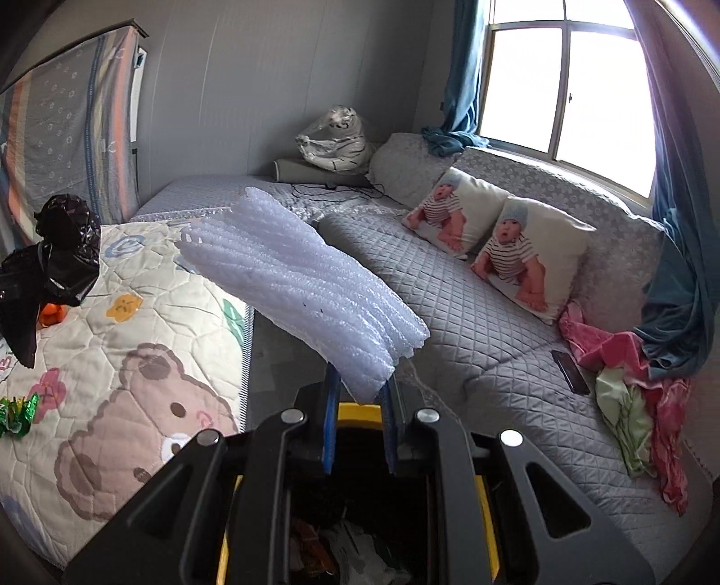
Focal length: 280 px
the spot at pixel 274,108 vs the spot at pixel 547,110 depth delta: 53.9 centimeters
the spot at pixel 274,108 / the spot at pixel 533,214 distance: 184.7 centimeters
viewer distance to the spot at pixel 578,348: 59.4 centimeters
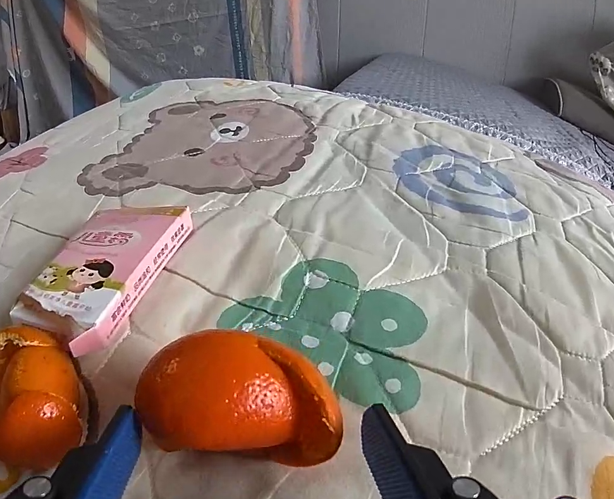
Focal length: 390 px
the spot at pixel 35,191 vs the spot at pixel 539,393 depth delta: 12.7 centimeters
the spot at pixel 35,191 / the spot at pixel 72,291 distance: 19.1 centimeters
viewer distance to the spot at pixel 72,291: 14.2 centimeters
